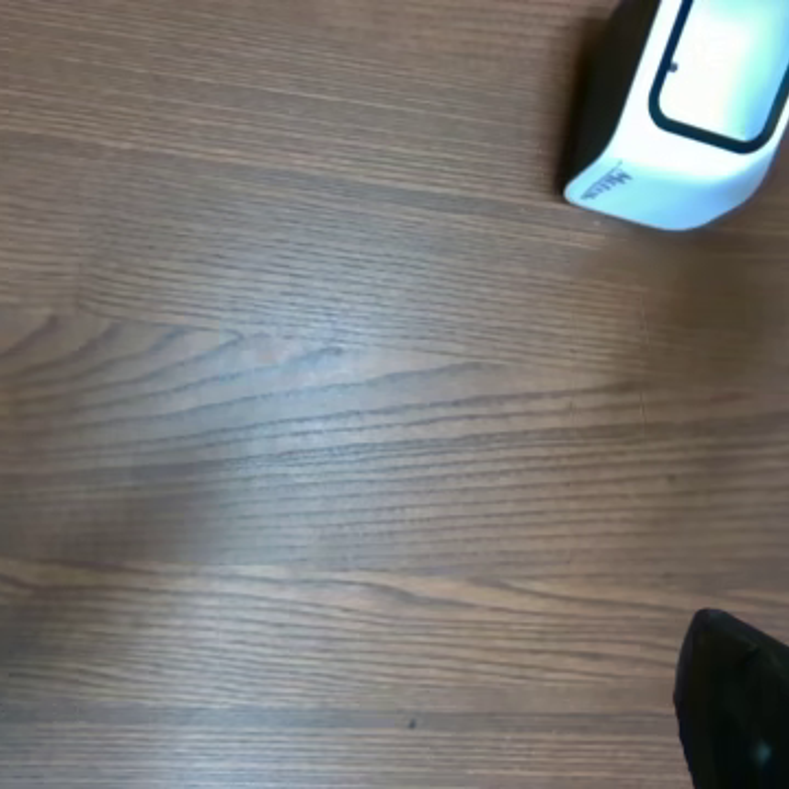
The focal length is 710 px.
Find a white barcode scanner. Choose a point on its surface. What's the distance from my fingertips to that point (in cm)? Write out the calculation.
Where the fingertips would meet: at (286, 649), depth ≈ 9.5 cm
White barcode scanner: at (700, 66), depth ≈ 34.3 cm
Forward = object depth - fingertip depth = 34.3 - 9.5 = 24.8 cm
Right of the fingertips ≈ 19.9 cm
Down from the fingertips ≈ -19.5 cm
Total distance = √(forward² + right² + down²) = √(24.8² + 19.9² + (-19.5)²) = 37.3 cm
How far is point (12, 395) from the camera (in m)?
0.35
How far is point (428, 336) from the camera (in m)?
0.39
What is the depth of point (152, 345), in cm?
36.4
